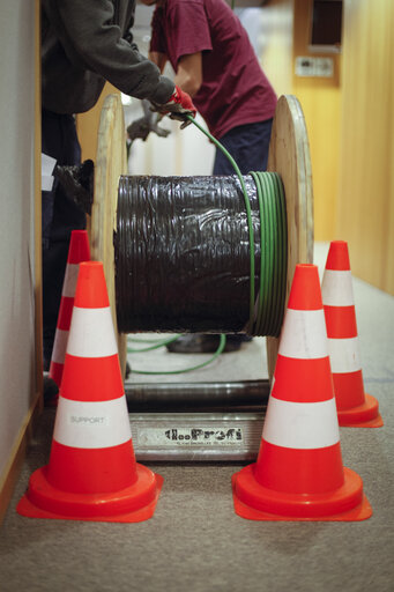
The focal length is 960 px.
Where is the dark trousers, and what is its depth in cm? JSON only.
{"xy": [58, 219], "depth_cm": 283.5}
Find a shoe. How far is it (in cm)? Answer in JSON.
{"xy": [202, 343], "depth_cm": 329.0}
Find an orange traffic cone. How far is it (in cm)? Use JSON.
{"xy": [91, 427], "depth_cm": 200.9}
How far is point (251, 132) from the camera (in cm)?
314.7
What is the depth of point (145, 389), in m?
2.495
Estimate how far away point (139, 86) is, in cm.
243.4
